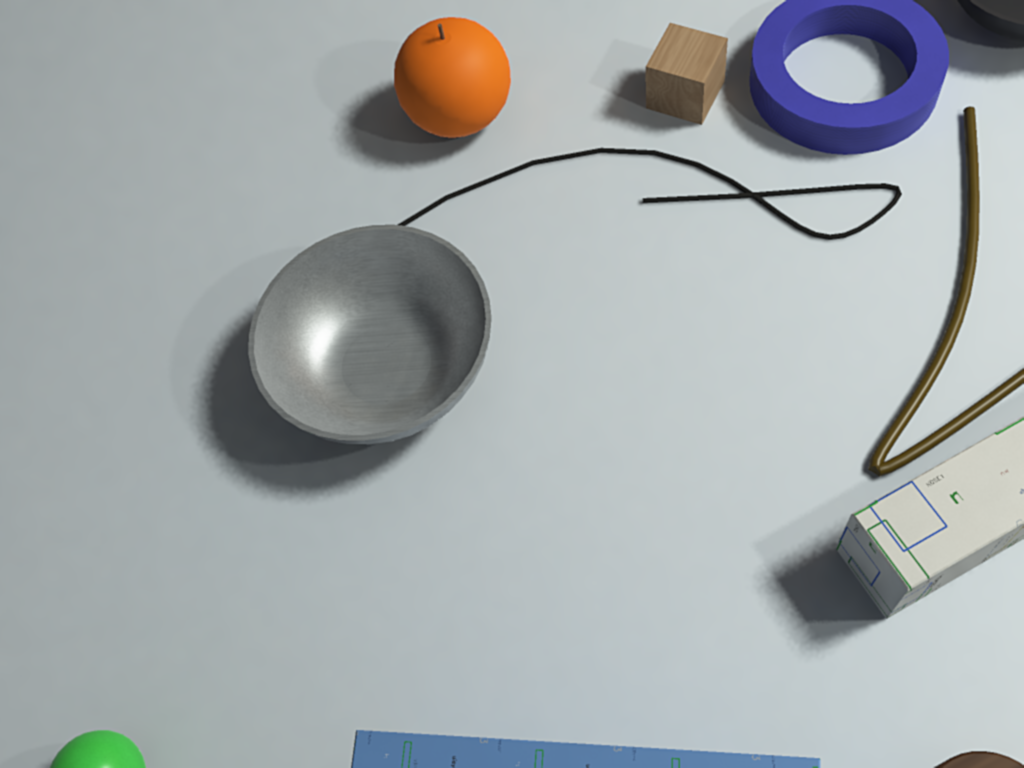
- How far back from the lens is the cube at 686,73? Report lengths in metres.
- 0.619 metres
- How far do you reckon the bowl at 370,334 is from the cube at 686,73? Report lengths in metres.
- 0.236 metres
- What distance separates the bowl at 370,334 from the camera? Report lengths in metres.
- 0.604 metres
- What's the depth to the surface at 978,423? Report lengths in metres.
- 0.542 metres
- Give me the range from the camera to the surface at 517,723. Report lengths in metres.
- 0.503 metres
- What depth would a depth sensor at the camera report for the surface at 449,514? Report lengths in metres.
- 0.554 metres
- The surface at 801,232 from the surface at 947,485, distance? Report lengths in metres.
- 0.184 metres
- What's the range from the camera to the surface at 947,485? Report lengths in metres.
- 0.478 metres
